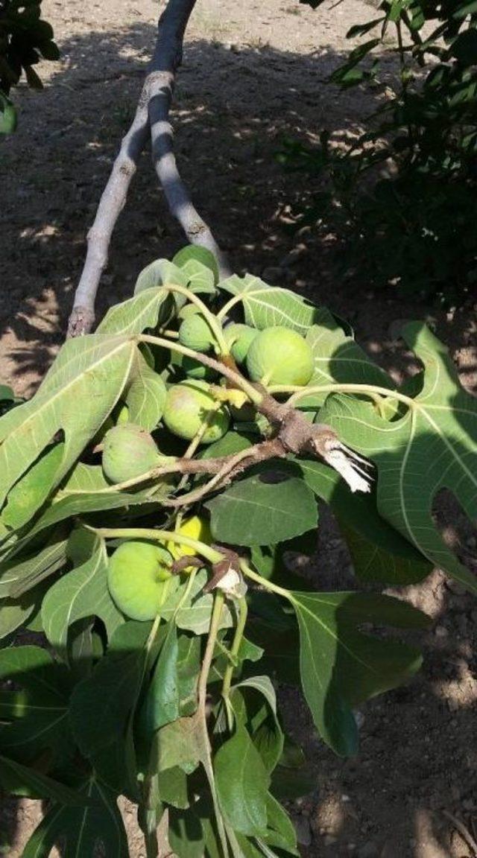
In this picture, how far from the camera is the leaf stem at <340, 389> (cm)? Round it. Reply in plain English.
It's about 73 cm away.
What depth would a depth sensor at the camera report for point <291, 523> (cm)? Round it. Reply in plain English.
The depth is 71 cm.
For this image, is the large green fig leaf at <350, 656> less than 150 cm away from the camera?
yes
What's the depth to the green fig at <279, 357> (cm)? Round it. Reply in plain English.
Its depth is about 74 cm.
